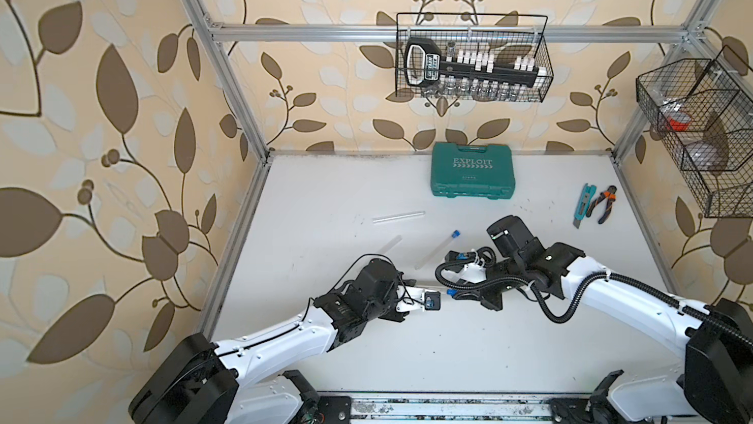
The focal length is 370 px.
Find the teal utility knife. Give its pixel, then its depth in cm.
(587, 193), 111.2 cm
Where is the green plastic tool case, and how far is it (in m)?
(493, 177), 1.110 m
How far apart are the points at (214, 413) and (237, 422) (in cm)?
11.9
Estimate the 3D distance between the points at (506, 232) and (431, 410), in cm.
41.6
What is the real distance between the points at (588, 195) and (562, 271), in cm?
61.0
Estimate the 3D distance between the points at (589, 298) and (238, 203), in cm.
100.4
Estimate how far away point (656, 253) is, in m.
1.05
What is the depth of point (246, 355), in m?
0.47
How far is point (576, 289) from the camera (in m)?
0.56
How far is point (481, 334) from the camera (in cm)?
87.0
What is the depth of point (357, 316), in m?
0.65
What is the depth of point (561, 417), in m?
0.75
